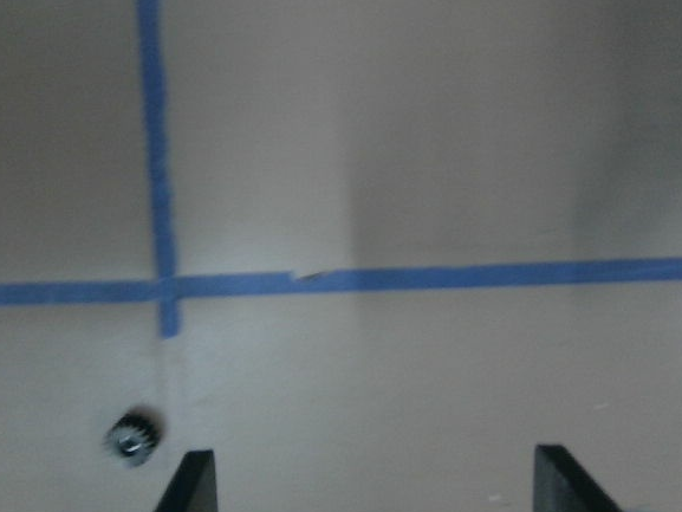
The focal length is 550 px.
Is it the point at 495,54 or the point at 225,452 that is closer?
the point at 495,54

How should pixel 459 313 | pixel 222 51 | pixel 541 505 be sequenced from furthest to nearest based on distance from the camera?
pixel 459 313 > pixel 222 51 > pixel 541 505

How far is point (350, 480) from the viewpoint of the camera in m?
0.26

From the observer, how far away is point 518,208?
231 mm

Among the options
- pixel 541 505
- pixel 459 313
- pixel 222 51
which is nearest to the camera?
pixel 541 505

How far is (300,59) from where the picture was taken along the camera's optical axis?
0.22 meters

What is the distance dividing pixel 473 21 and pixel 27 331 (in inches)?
9.04

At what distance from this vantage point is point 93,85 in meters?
0.22

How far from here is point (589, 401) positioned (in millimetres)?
248

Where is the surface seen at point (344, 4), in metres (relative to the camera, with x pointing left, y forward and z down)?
(-0.001, 0.215, -0.098)

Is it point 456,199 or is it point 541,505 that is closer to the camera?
point 541,505

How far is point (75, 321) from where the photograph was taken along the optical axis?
240 millimetres

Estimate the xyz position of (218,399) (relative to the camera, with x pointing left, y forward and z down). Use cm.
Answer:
(5.6, 24.8, 6.5)

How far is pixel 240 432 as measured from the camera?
0.25 meters

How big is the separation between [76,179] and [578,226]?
0.21 meters

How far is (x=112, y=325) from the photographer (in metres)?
0.24

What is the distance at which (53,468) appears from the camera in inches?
10.02

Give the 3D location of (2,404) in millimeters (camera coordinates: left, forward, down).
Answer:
(155, 248, 68)

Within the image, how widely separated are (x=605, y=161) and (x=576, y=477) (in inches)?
5.72

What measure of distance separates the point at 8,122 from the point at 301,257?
0.436 feet

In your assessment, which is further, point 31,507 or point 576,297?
point 31,507

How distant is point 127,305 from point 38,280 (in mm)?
40

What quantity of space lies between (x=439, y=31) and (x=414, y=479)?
0.643 ft
